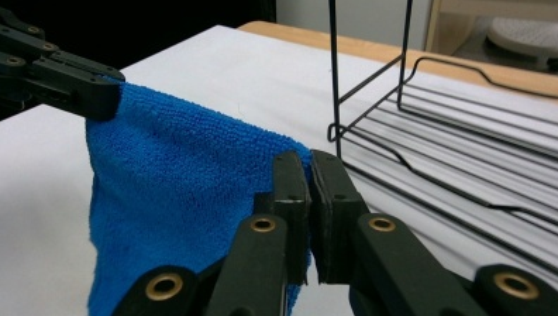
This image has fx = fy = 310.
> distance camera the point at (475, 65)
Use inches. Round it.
The camera is 16 inches from the point at (475, 65).
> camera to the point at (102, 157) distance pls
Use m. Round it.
Its depth is about 0.17 meters.
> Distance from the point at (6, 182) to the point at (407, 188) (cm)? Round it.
Roughly 42 centimeters in a straight line.
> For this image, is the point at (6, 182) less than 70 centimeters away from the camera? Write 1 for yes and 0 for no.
1
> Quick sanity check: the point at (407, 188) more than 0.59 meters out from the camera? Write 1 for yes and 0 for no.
0
